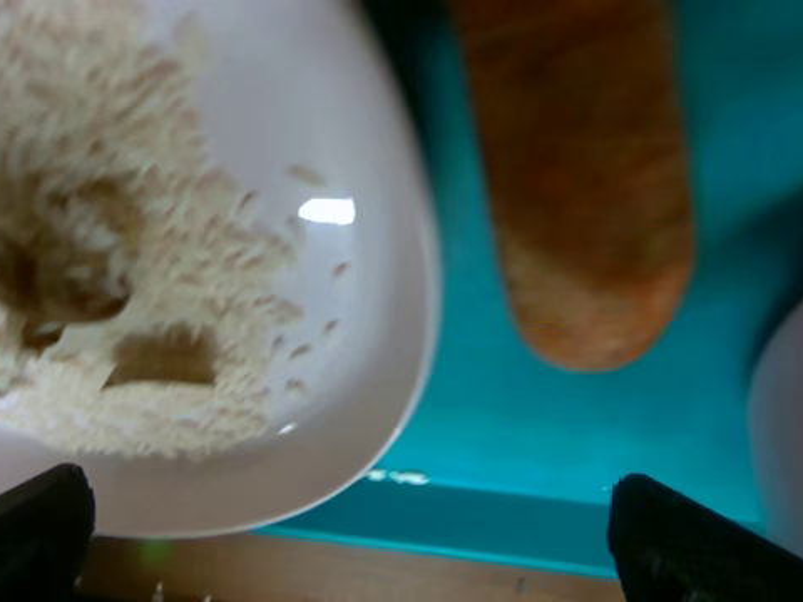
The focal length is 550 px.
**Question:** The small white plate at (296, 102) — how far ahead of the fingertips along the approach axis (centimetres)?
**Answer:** 2.1

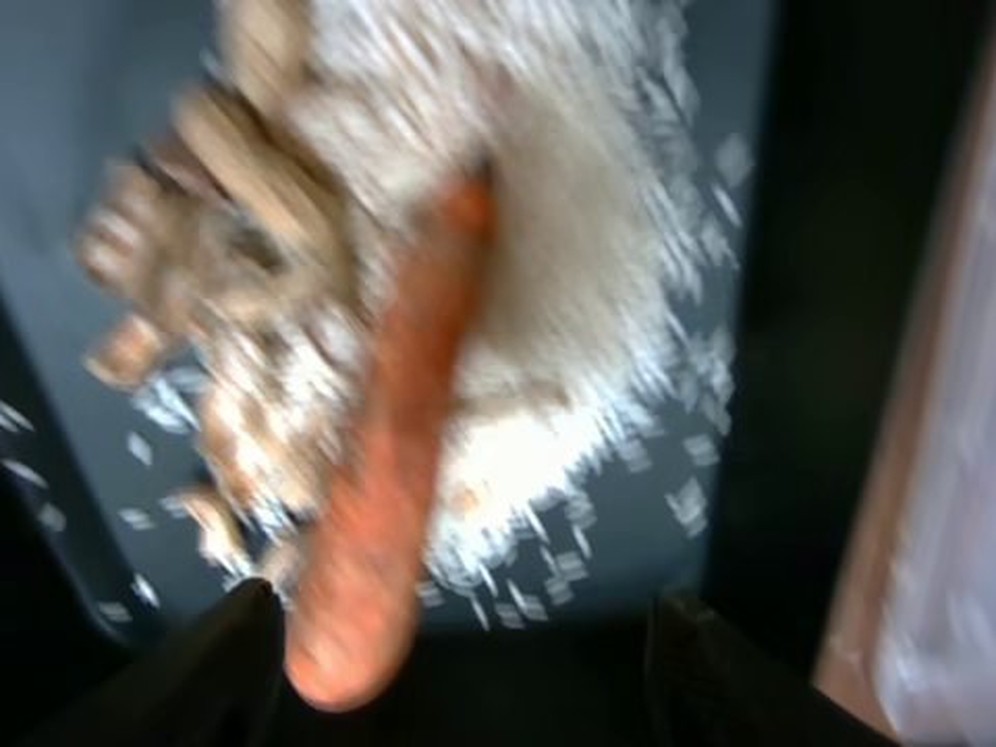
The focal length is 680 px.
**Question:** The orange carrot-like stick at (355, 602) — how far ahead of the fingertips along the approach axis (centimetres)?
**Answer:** 3.5

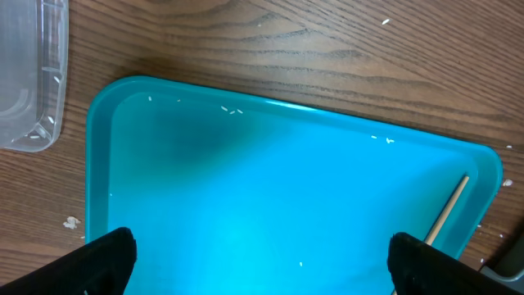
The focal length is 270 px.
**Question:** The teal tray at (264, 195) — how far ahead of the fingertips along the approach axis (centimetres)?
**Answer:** 15.4

